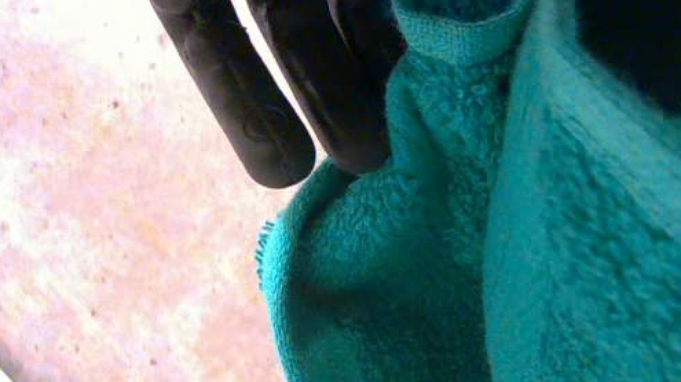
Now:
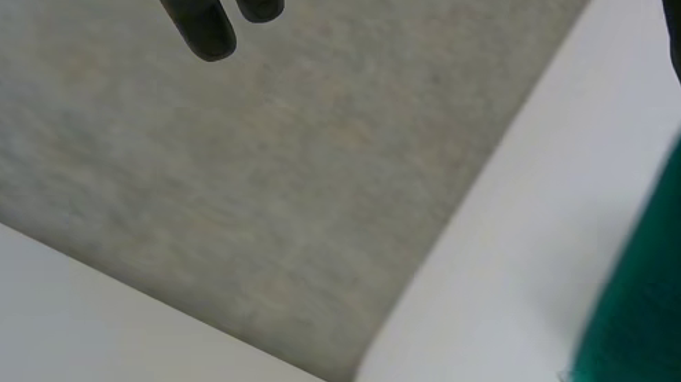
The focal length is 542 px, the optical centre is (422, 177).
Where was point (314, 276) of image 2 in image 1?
out of view
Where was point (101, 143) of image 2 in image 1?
out of view
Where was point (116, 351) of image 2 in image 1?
out of view
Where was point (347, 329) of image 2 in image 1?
out of view
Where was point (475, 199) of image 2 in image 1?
out of view
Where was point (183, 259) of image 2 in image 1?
out of view
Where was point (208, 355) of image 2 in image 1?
out of view
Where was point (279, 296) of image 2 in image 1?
out of view
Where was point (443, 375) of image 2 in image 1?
out of view
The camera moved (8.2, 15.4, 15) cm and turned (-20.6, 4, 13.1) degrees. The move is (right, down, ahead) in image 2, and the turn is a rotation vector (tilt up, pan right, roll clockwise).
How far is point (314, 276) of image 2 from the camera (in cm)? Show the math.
Same point in image 1: out of view, so can't triangulate
Depth by eye ≈ 60.8 cm
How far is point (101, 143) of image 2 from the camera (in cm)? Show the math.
Same point in image 1: out of view, so can't triangulate
Depth by eye ≈ 54.7 cm
